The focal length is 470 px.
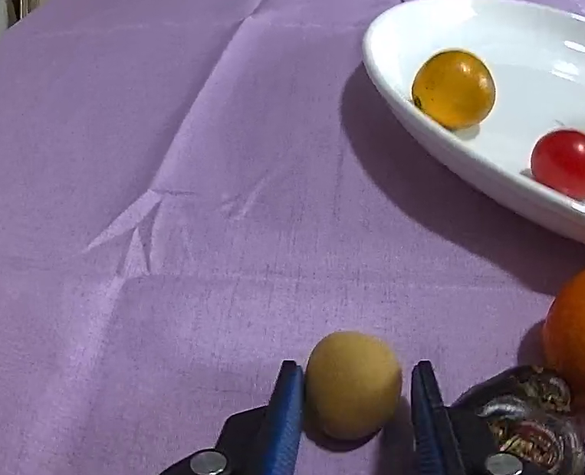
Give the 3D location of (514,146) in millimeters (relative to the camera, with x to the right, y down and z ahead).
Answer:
(104, -45, 205)

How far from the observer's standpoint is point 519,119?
0.22 meters

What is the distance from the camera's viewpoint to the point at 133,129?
0.23 m

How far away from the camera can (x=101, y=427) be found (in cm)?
12.6

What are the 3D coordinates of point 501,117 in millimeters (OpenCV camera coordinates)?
(107, -64, 224)

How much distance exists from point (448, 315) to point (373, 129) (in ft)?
0.37

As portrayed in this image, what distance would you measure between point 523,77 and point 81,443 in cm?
29.7

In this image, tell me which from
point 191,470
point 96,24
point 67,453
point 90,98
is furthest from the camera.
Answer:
point 96,24

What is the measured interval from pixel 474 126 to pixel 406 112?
0.208 feet

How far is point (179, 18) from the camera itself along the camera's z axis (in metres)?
0.35

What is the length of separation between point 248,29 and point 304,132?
0.489 feet

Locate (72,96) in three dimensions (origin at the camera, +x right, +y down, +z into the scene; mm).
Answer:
(-142, -89, 268)

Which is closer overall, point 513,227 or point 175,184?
point 513,227

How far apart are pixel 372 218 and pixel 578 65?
0.23 m

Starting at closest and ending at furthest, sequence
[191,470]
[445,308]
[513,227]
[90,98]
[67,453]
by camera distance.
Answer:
[191,470]
[67,453]
[445,308]
[513,227]
[90,98]

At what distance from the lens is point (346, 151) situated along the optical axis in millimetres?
214

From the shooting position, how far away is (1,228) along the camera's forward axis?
0.19m

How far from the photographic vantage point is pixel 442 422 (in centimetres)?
8.6

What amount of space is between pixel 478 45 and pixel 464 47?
0.01 meters

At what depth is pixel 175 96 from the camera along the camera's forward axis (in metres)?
0.26

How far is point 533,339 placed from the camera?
0.14 m

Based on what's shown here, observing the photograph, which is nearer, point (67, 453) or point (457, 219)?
point (67, 453)

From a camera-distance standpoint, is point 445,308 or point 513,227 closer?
point 445,308
